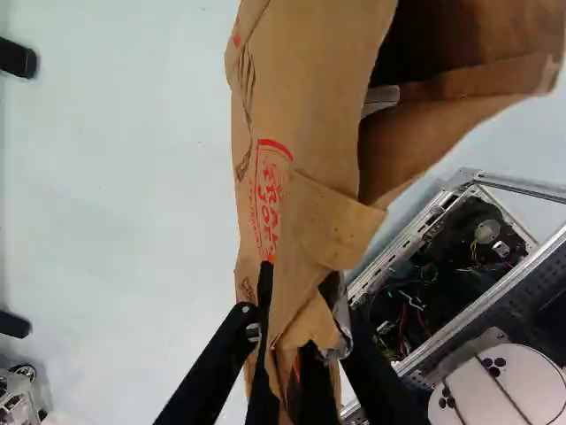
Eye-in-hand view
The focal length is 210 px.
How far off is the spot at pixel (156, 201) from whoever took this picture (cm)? Depth: 56.8 cm.
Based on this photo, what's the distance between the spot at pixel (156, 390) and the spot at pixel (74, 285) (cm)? Close to 51.7 cm.
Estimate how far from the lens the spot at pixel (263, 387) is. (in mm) Depth: 86 mm.
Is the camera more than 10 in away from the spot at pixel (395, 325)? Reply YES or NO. YES
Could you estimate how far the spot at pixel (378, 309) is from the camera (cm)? It's 52.9 cm away.
